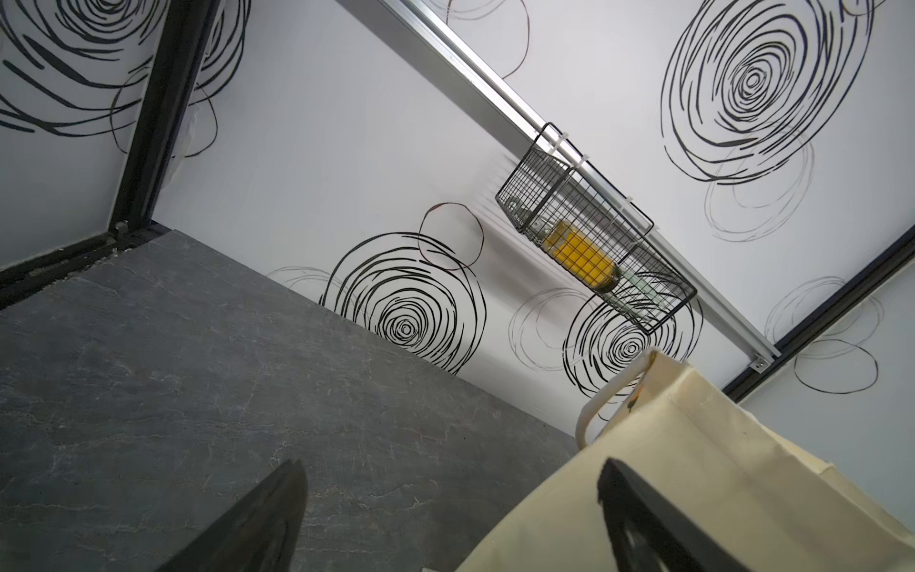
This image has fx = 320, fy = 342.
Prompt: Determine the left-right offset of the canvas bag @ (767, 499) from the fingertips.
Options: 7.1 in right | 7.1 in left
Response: 7.1 in right

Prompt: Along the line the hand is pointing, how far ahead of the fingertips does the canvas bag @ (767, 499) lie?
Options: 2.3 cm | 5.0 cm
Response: 5.0 cm

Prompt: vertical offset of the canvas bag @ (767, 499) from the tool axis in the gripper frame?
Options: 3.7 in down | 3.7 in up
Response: 3.7 in down

